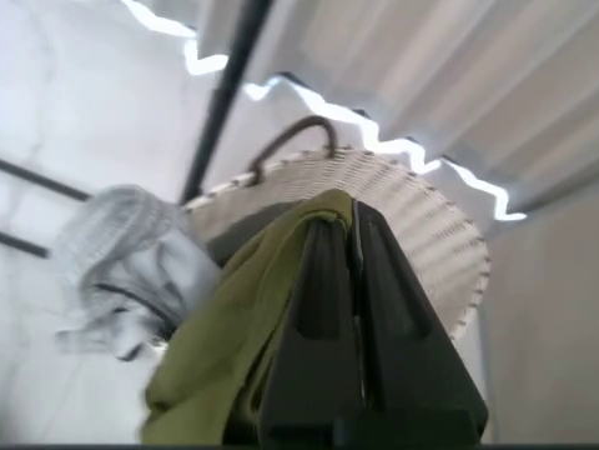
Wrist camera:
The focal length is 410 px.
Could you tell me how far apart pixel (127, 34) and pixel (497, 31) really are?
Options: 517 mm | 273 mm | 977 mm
977 mm
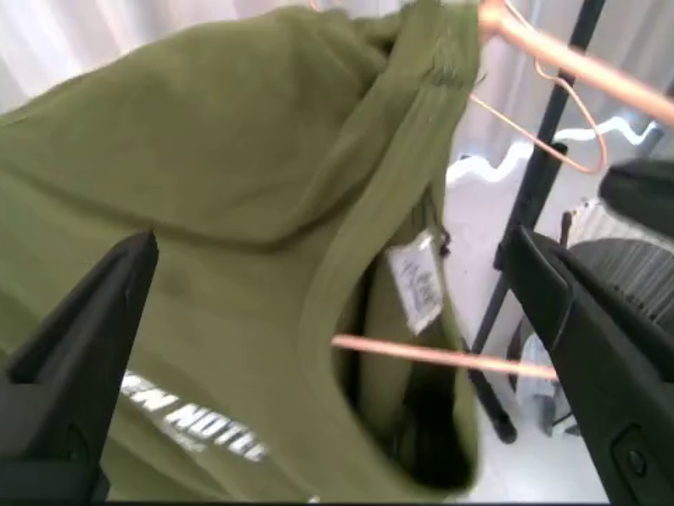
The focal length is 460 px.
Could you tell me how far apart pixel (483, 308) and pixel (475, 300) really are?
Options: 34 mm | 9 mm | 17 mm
34 mm
